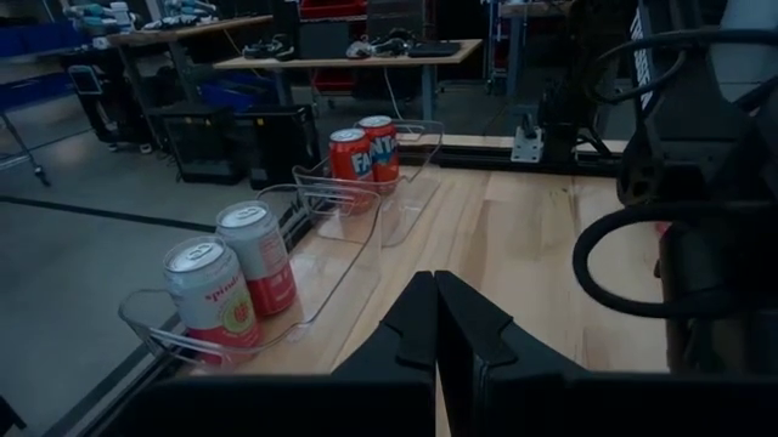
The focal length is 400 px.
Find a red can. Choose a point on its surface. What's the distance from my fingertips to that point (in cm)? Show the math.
Where the fingertips would meet: at (428, 291), depth ≈ 11.0 cm
Red can: at (379, 128), depth ≈ 63.3 cm
Ahead = object depth - fingertip depth = 63.3 - 11.0 = 52.3 cm
Right of the fingertips ≈ -2.9 cm
Down from the fingertips ≈ -17.1 cm
Total distance = √(ahead² + right² + down²) = √(52.3² + (-2.9)² + (-17.1)²) = 55.1 cm
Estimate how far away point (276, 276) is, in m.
0.43
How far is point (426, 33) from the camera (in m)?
2.90
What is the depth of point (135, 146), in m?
3.64
